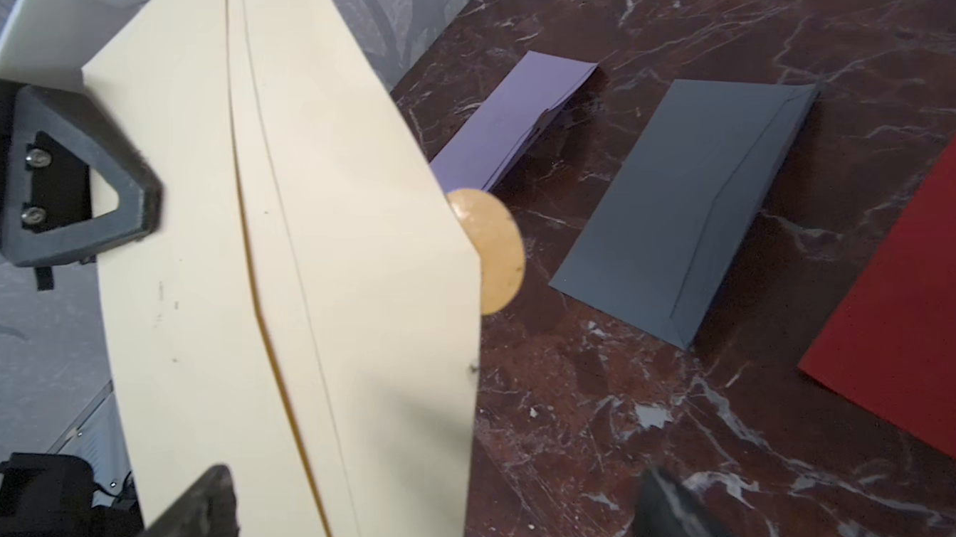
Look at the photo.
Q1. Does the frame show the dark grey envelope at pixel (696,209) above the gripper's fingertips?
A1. yes

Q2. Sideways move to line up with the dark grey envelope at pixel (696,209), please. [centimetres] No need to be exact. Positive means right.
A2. 20

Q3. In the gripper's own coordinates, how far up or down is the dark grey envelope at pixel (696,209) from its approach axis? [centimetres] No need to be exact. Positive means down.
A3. 7

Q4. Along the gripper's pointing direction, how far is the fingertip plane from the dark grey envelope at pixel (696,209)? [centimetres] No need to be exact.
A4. 26

